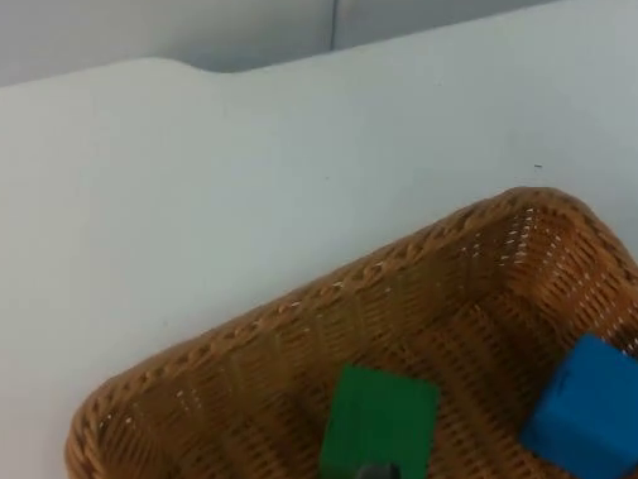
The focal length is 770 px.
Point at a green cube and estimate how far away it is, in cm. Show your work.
Location: (378, 425)
Opposite edges: (328, 423), (432, 447)
Apparent span = √((432 − 328)² + (447 − 423)²) = 107 px
True span ≈ 4.9 cm
Depth = focal length × true span / apparent span = 770 × 4.9 / 107 = 35.3 cm
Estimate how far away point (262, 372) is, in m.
0.39
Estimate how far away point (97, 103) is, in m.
0.50
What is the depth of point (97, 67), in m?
0.51
